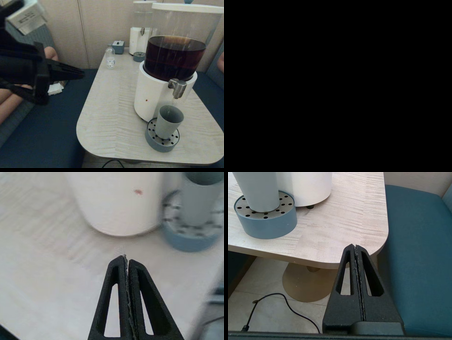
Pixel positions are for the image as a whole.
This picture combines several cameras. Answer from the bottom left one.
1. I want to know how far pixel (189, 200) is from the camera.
Roughly 15.1 in.
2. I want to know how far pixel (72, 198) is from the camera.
Roughly 23.0 in.
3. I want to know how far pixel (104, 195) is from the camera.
Roughly 15.4 in.
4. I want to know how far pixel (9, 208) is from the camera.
Roughly 23.7 in.
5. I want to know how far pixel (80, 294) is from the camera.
Roughly 18.1 in.
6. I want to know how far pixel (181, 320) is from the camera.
Roughly 16.0 in.
